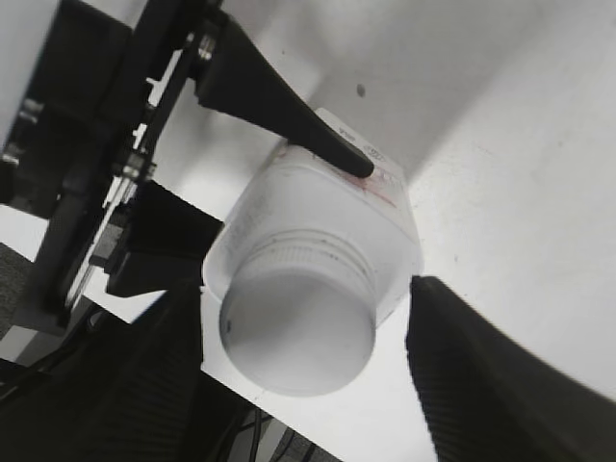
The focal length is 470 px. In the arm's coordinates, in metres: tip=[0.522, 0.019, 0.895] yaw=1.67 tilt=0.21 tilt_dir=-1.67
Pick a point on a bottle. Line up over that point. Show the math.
Bottle: at (313, 259)
Going straight down, the gripper lands at: (305, 312)
Offset right in the image ≈ 0.003 m
Offset up in the image ≈ 0.017 m
Image right, in the arm's axes = (cos(yaw), sin(yaw)) = (cos(1.67), sin(1.67)) = (-0.099, 0.995)
Image up, in the arm's axes = (-sin(yaw), cos(yaw)) = (-0.995, -0.099)
Move = offset right × image right + offset up × image up = 0.003 × (-0.099, 0.995) + 0.017 × (-0.995, -0.099) = (-0.017, 0.001) m
New position = tip + move = (0.522, 0.019) + (-0.017, 0.001) = (0.505, 0.020) m
Length of the move = √((-0.017)² + 0.001²) = 0.017 m
Lined up already (within 0.02 m)? 0.017 < 0.02, so yes
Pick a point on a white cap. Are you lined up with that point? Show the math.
White cap: at (298, 312)
Going straight down, the gripper lands at: (305, 312)
Offset right in the image ≈ 0.001 m
Offset up in the image ≈ 0.007 m
Image right, in the arm's axes = (cos(yaw), sin(yaw)) = (cos(1.67), sin(1.67)) = (-0.099, 0.995)
Image up, in the arm's axes = (-sin(yaw), cos(yaw)) = (-0.995, -0.099)
Move = offset right × image right + offset up × image up = 0.001 × (-0.099, 0.995) + 0.007 × (-0.995, -0.099) = (-0.007, 0.000) m
New position = tip + move = (0.522, 0.019) + (-0.007, 0.000) = (0.515, 0.019) m
Length of the move = √((-0.007)² + 0.000²) = 0.007 m
Lined up (within 0.02 m)? 0.007 < 0.02, so yes
